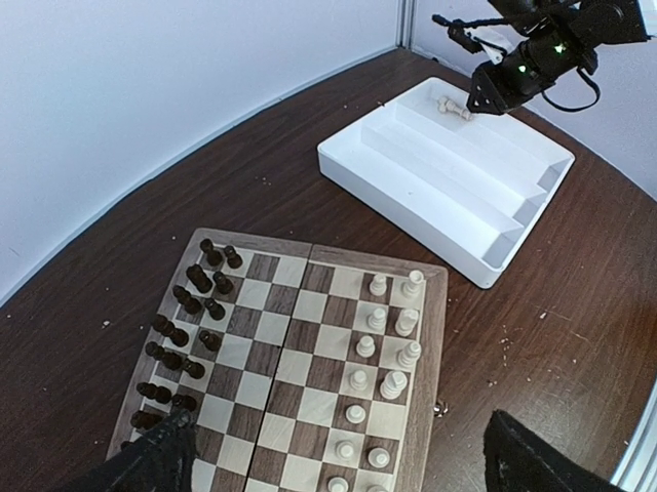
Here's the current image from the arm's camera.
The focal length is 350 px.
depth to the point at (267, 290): 34 cm
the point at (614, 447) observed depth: 25 cm
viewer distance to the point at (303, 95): 56 cm
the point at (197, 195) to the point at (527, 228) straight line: 42 cm
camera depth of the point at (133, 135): 43 cm
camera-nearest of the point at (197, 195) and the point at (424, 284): The point at (424, 284)
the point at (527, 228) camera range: 35 cm
